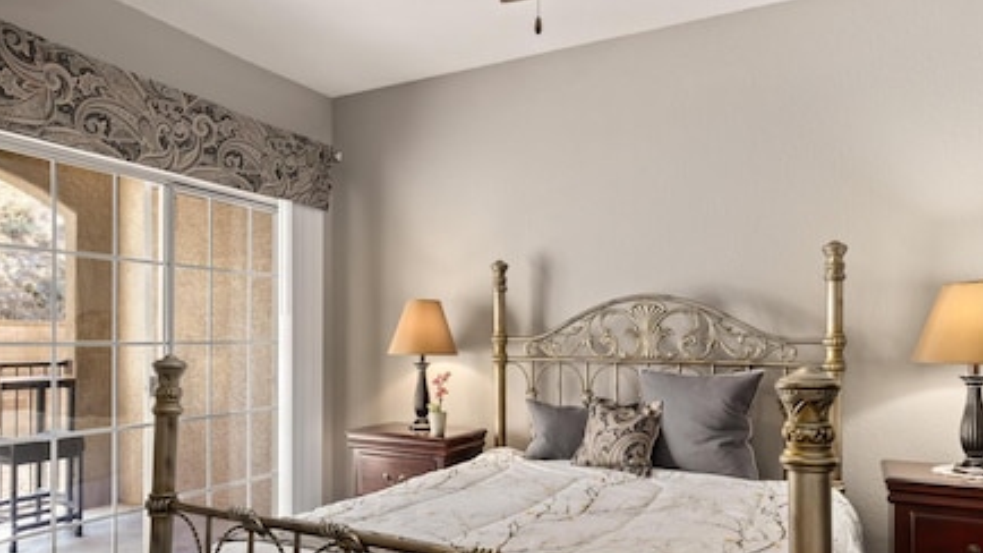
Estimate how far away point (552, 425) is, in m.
3.357
